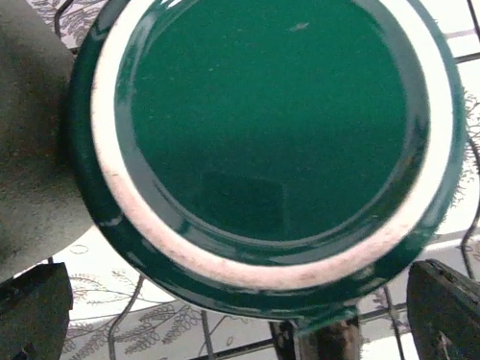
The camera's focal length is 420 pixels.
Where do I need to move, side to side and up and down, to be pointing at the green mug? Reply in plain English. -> 0.5 cm right and 4.0 cm up to line up with the green mug.
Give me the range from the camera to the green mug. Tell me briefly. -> Roughly 7.9 cm.
